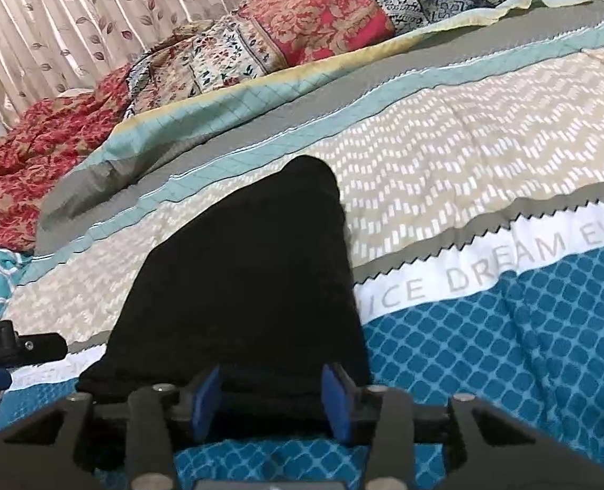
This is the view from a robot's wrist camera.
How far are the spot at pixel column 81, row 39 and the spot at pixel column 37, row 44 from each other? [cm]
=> approximately 19.0 cm
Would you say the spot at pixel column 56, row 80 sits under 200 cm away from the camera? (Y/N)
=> Y
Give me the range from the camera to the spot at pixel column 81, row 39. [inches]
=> approximately 45.1 in
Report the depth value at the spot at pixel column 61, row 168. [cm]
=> approximately 90.7 cm
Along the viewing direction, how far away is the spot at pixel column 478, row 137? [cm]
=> approximately 33.1 cm
